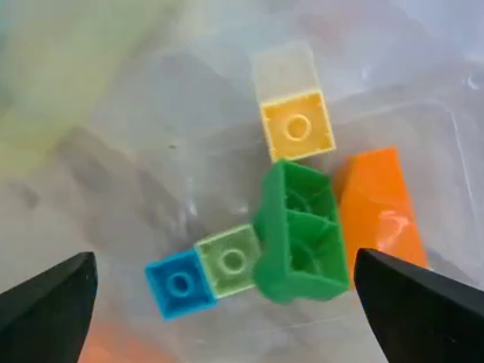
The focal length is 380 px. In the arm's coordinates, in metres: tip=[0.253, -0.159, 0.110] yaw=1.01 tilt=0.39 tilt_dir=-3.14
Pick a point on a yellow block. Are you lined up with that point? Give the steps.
Yellow block: at (298, 128)
Where the gripper would land: (256, 238)
Offset right in the image ≈ 0.021 m
Offset up in the image ≈ 0.057 m
Image right, in the arm's axes = (cos(yaw), sin(yaw)) = (cos(1.01), sin(1.01)) = (0.532, 0.847)
Image up, in the arm's axes = (-sin(yaw), cos(yaw)) = (-0.847, 0.532)
Move = offset right × image right + offset up × image up = 0.021 × (0.532, 0.847) + 0.057 × (-0.847, 0.532) = (-0.037, 0.048) m
New position = tip + move = (0.253, -0.159) + (-0.037, 0.048) = (0.216, -0.111) m
Length of the move = √((-0.037)² + 0.048²) = 0.061 m
Lined up (within 0.02 m)? 0.061 ≥ 0.02, so no
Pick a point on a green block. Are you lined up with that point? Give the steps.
Green block: at (311, 250)
Where the gripper would land: (256, 238)
Offset right in the image ≈ 0.027 m
Offset up in the image ≈ -0.003 m
Image right, in the arm's axes = (cos(yaw), sin(yaw)) = (cos(1.01), sin(1.01)) = (0.532, 0.847)
Image up, in the arm's axes = (-sin(yaw), cos(yaw)) = (-0.847, 0.532)
Move = offset right × image right + offset up × image up = 0.027 × (0.532, 0.847) + (-0.003) × (-0.847, 0.532) = (0.017, 0.021) m
New position = tip + move = (0.253, -0.159) + (0.017, 0.021) = (0.270, -0.138) m
Length of the move = √(0.017² + 0.021²) = 0.027 m
Lined up (within 0.02 m)? 0.027 ≥ 0.02, so no
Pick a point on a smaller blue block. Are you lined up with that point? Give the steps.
Smaller blue block: at (179, 285)
Where the gripper would land: (256, 238)
Offset right in the image ≈ -0.042 m
Offset up in the image ≈ -0.027 m
Image right, in the arm's axes = (cos(yaw), sin(yaw)) = (cos(1.01), sin(1.01)) = (0.532, 0.847)
Image up, in the arm's axes = (-sin(yaw), cos(yaw)) = (-0.847, 0.532)
Move = offset right × image right + offset up × image up = -0.042 × (0.532, 0.847) + (-0.027) × (-0.847, 0.532) = (0.001, -0.050) m
New position = tip + move = (0.253, -0.159) + (0.001, -0.050) = (0.254, -0.209) m
Length of the move = √(0.001² + (-0.050)²) = 0.050 m
Lined up (within 0.02 m)? 0.050 ≥ 0.02, so no
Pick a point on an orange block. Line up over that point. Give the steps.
Orange block: at (376, 213)
Where the gripper would land: (256, 238)
Offset right in the image ≈ 0.057 m
Offset up in the image ≈ 0.015 m
Image right, in the arm's axes = (cos(yaw), sin(yaw)) = (cos(1.01), sin(1.01)) = (0.532, 0.847)
Image up, in the arm's axes = (-sin(yaw), cos(yaw)) = (-0.847, 0.532)
Move = offset right × image right + offset up × image up = 0.057 × (0.532, 0.847) + 0.015 × (-0.847, 0.532) = (0.018, 0.056) m
New position = tip + move = (0.253, -0.159) + (0.018, 0.056) = (0.271, -0.103) m
Length of the move = √(0.018² + 0.056²) = 0.059 m
Lined up before moving (within 0.02 m)? 0.059 ≥ 0.02, so no
